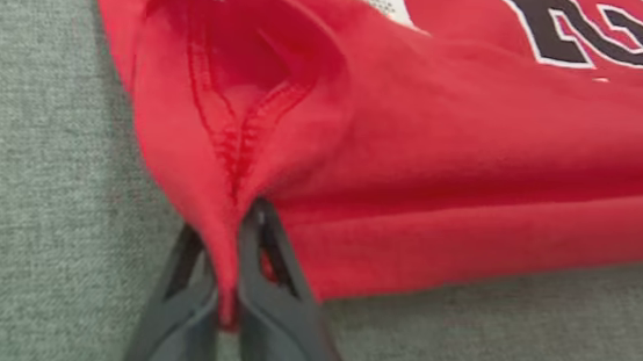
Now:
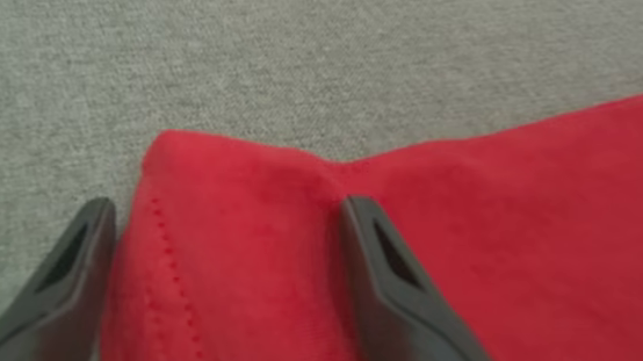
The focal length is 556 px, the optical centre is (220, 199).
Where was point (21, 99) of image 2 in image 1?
out of view
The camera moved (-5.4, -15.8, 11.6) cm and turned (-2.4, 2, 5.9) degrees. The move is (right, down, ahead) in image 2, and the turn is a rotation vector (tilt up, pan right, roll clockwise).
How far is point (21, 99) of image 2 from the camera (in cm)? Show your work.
In image 1: out of view, so can't triangulate
Depth by eye ≈ 12.0 cm
